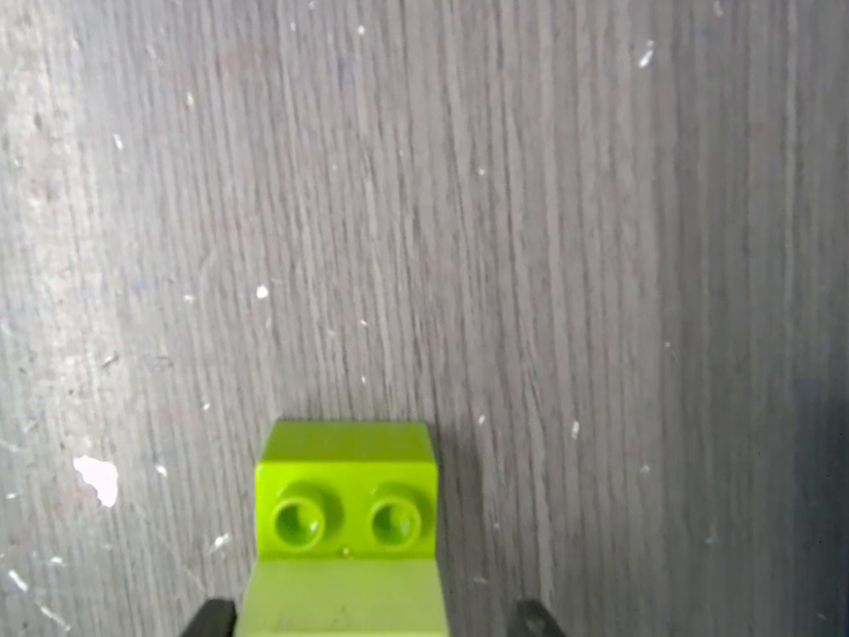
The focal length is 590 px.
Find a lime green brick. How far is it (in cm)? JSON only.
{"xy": [344, 482], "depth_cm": 9.7}
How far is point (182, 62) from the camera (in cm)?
10.9
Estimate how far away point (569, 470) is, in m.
0.12
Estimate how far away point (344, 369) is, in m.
0.12
